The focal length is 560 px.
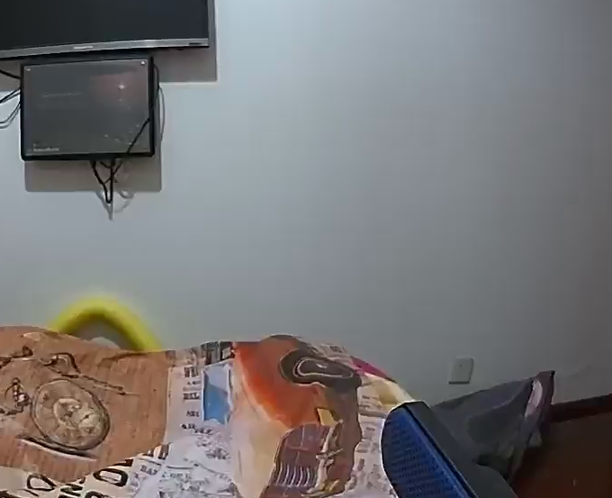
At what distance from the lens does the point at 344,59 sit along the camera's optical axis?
5.359 feet

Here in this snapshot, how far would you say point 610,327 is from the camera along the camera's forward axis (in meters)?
1.984

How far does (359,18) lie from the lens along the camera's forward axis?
5.329 ft

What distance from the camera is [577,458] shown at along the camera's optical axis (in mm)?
1744

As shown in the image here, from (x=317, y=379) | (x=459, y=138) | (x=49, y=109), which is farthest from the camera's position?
(x=459, y=138)

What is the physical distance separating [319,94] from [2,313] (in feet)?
3.939

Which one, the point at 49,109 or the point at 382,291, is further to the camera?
the point at 382,291

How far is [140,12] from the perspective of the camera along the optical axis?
142.9 centimetres

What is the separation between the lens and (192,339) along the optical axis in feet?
5.484

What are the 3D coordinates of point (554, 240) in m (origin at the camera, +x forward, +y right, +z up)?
(1.866, 0.911, 0.029)

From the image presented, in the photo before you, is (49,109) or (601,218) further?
(601,218)

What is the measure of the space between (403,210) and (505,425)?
2.423 ft

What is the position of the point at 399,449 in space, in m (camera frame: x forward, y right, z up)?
(0.122, 0.023, -0.045)

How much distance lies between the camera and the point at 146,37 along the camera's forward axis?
1.443m

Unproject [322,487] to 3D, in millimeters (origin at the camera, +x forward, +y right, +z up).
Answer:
(645, 34, -290)

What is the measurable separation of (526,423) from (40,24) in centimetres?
187.4

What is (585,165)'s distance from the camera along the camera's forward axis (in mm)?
1852

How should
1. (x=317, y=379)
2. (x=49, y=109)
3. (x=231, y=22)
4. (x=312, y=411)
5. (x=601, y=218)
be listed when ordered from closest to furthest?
(x=312, y=411), (x=317, y=379), (x=49, y=109), (x=231, y=22), (x=601, y=218)

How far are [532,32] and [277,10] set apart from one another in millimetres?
913

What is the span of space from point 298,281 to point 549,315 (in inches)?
38.25

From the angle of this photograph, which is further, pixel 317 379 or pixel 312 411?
pixel 317 379

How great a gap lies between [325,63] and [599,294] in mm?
1342

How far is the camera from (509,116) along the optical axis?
176.6 cm
